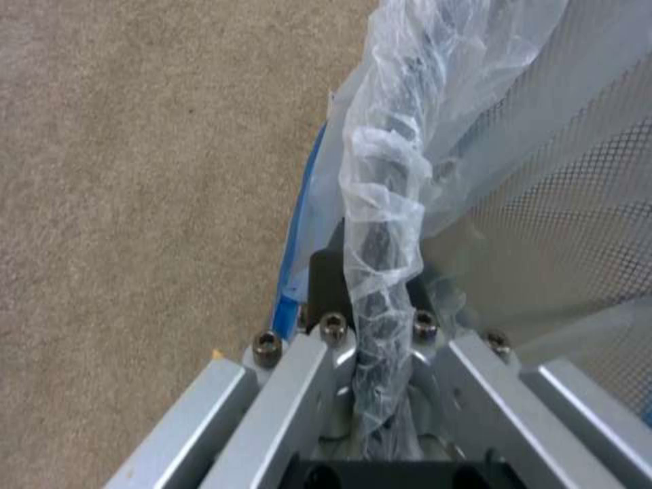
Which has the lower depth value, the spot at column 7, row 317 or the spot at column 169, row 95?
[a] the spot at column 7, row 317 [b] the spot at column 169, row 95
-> [a]
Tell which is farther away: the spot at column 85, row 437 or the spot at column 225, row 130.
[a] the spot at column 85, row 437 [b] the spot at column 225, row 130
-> [b]
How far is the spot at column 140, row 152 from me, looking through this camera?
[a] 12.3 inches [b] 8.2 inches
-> [a]
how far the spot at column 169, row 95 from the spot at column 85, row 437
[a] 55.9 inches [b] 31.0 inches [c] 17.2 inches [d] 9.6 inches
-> [d]
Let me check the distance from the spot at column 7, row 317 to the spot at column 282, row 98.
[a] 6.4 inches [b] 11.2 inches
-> [b]
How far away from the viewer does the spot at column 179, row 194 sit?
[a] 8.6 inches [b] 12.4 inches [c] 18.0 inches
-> [b]
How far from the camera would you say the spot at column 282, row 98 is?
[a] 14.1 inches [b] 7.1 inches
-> [a]
